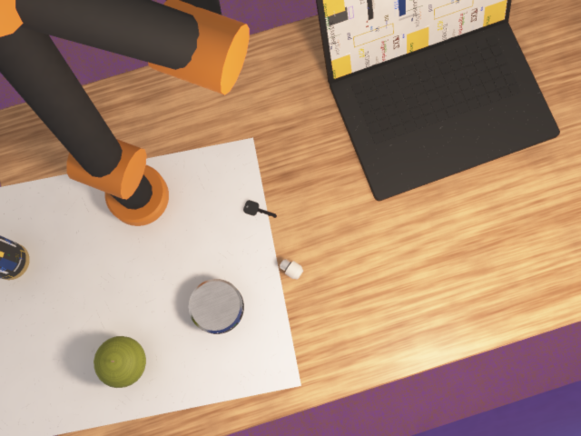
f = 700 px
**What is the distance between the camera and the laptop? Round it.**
It's 117 cm away.

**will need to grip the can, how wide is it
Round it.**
Around 8 cm, I'd say.

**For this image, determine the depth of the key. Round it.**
I'd estimate 115 cm.

